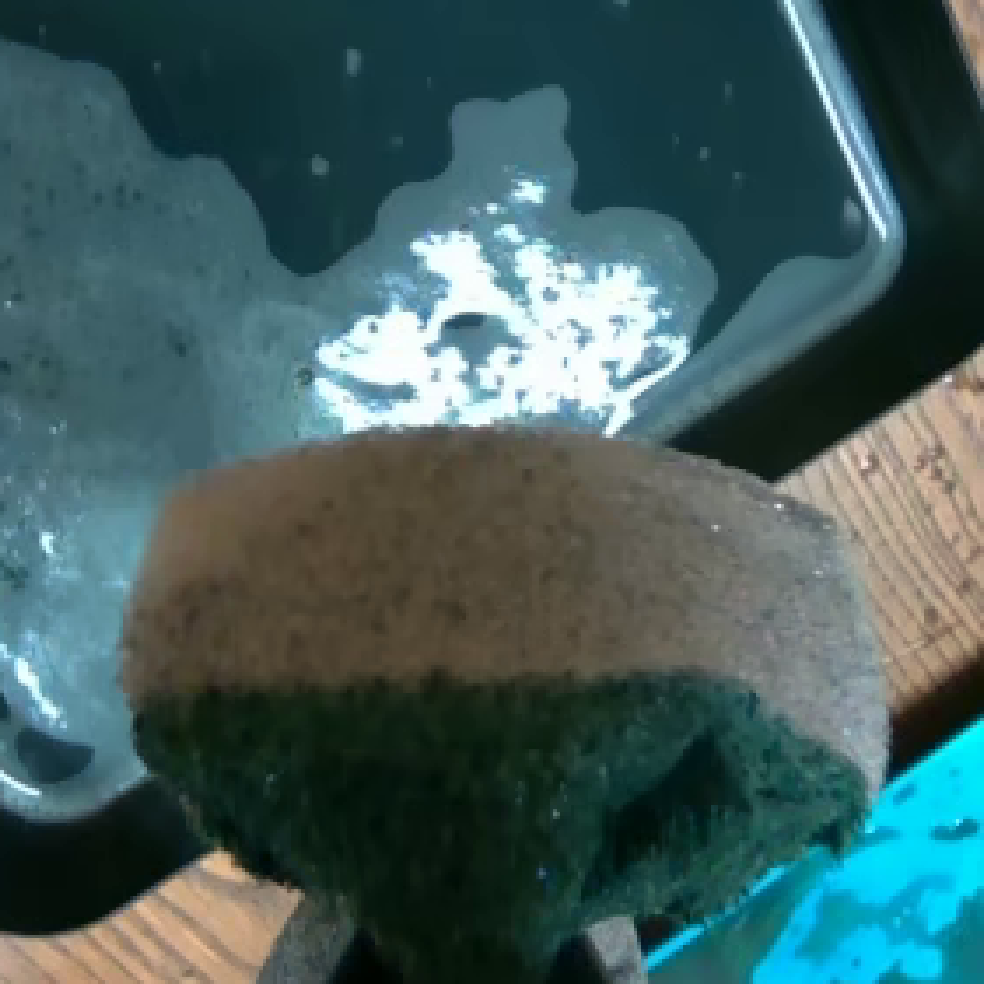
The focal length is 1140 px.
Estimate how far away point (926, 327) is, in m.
0.256
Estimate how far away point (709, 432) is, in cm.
27.2
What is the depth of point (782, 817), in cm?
9.0
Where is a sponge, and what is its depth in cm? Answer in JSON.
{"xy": [509, 691], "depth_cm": 7.5}
